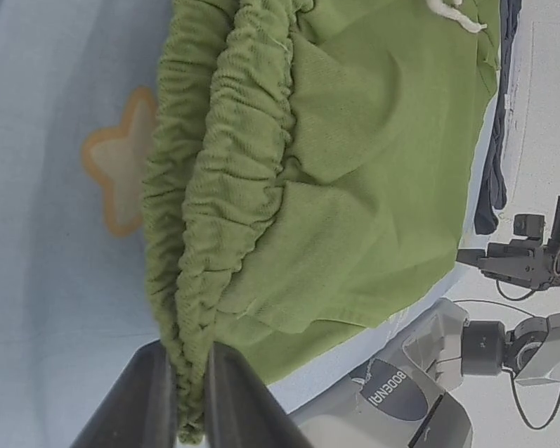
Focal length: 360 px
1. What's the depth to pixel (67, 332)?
~3.4 inches
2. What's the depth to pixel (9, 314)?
~2.8 inches
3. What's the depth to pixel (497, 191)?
~27.6 inches
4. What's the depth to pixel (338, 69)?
~4.1 inches
